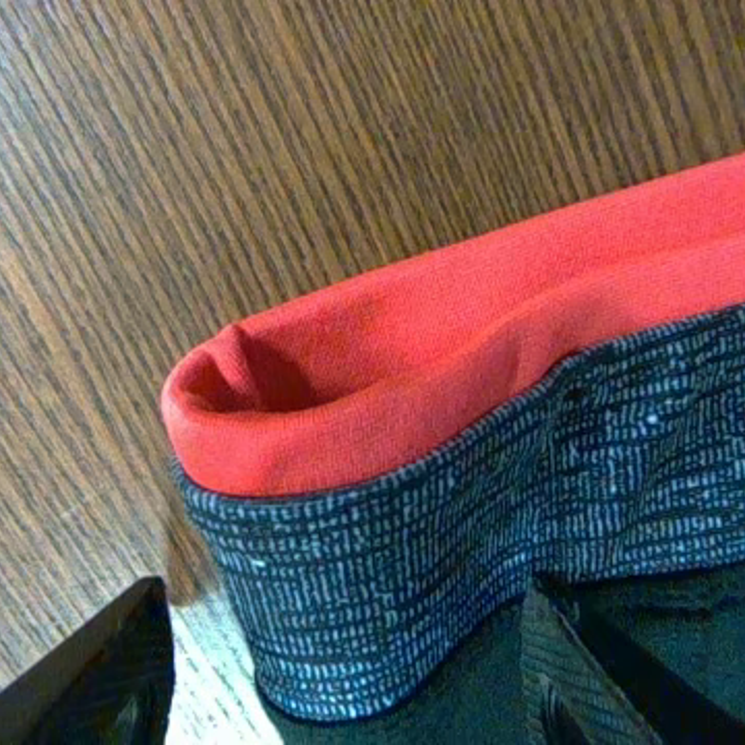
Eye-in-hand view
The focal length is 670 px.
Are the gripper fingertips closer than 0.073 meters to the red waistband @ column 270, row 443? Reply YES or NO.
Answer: YES
